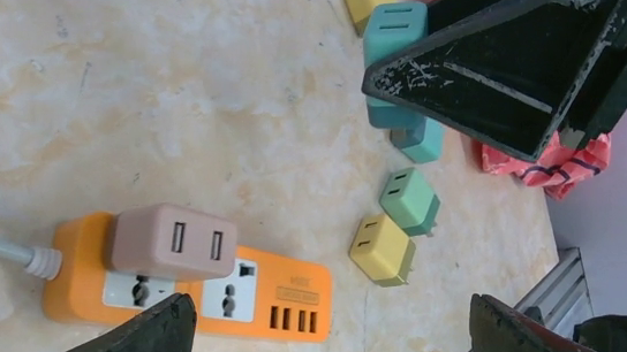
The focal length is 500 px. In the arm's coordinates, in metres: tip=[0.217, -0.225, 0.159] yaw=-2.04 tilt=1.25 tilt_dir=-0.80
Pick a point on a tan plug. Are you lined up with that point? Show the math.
Tan plug: at (172, 240)
Spot straight below the gripper: (126, 331)
Error right in the picture ≈ -0.019 m (as if seen from straight overhead; perspective puts the point's pixel right of the landing spot)
Error up in the picture ≈ 0.030 m
Picture right, in the arm's axes = (cos(yaw), sin(yaw)) = (cos(-2.04), sin(-2.04)) = (-0.452, -0.892)
Picture up, in the arm's axes = (-sin(yaw), cos(yaw)) = (0.892, -0.452)
Move = error right * picture right + error up * picture up = -0.019 * (-0.452, -0.892) + 0.030 * (0.892, -0.452) = (0.035, 0.003) m
Goal = tip + move = (0.217, -0.225) + (0.035, 0.003) = (0.252, -0.222) m
Distance to move = sqrt(0.035^2 + 0.003^2) = 0.035 m
Lined up (within 0.02 m)? 0.035 >= 0.02, so no
